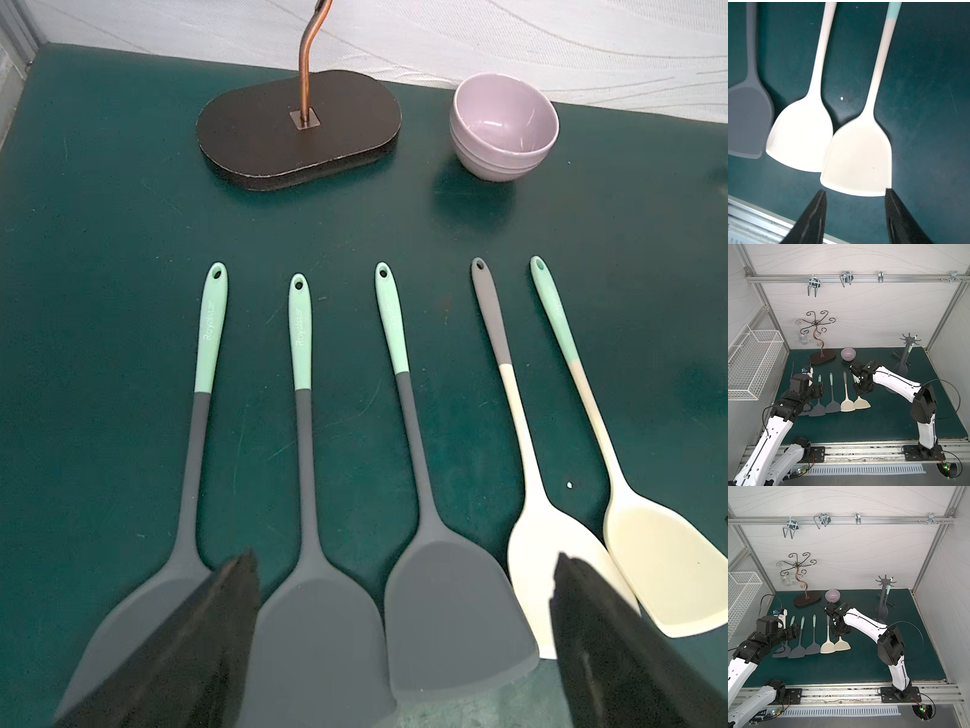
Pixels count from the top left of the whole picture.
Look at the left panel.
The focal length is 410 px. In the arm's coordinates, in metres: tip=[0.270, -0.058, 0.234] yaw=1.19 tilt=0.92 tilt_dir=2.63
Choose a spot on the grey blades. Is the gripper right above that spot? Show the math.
Grey blades: pixel (450, 606)
Going straight down, the gripper lands at: (356, 567)
Offset right in the picture ≈ 0.066 m
Offset up in the picture ≈ -0.023 m
Picture right, in the arm's axes = (cos(yaw), sin(yaw)) = (cos(1.19), sin(1.19)) = (0.372, 0.928)
Picture up, in the arm's axes = (-sin(yaw), cos(yaw)) = (-0.928, 0.372)
Move = offset right × picture right + offset up × picture up = 0.066 × (0.372, 0.928) + (-0.023) × (-0.928, 0.372) = (0.046, 0.053) m
Target = tip + move = (0.270, -0.058) + (0.046, 0.053) = (0.316, -0.005) m
Distance to move = √(0.046² + 0.053²) = 0.070 m
Lined up (within 0.02 m)? 0.070 ≥ 0.02, so no
